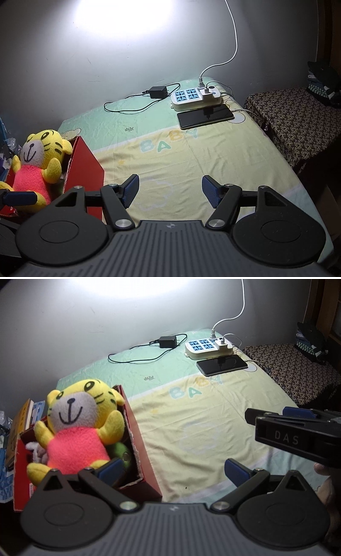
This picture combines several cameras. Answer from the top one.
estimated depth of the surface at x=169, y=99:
60.4cm
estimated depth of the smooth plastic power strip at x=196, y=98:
51.3cm
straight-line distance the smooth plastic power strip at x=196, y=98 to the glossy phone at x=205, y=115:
7.9cm
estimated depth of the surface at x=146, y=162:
39.4cm
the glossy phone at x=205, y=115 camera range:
47.5cm
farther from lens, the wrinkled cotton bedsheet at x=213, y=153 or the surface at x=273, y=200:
the wrinkled cotton bedsheet at x=213, y=153
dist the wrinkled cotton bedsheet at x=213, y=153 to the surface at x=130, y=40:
53.0cm
